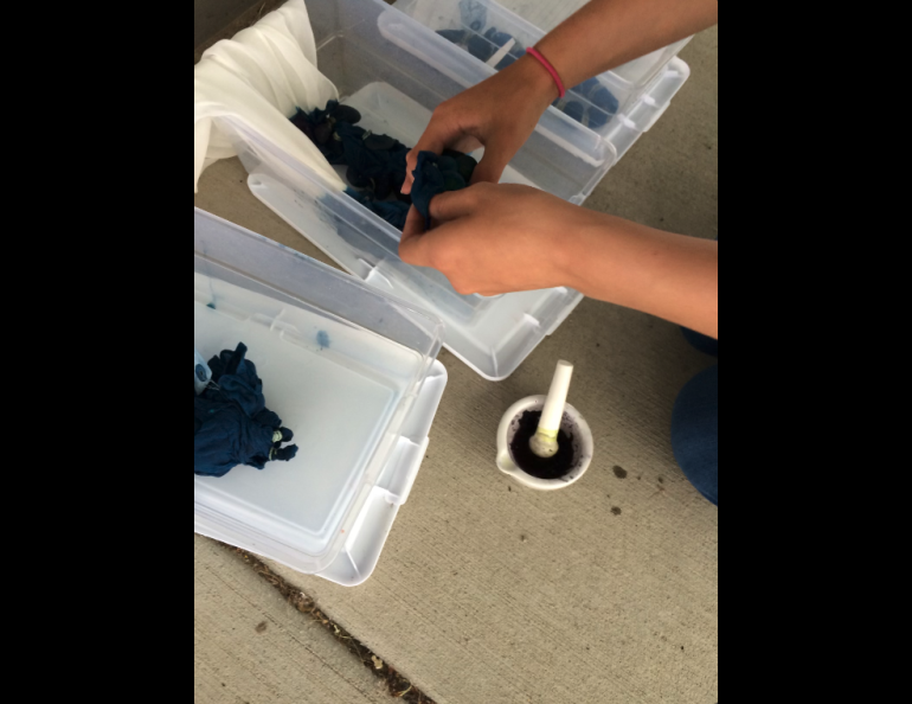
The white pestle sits 30.4in from the camera.
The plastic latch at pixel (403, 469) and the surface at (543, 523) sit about 6.1in from each other.
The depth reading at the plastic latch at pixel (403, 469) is 32.2in.
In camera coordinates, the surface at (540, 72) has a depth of 29.3in.
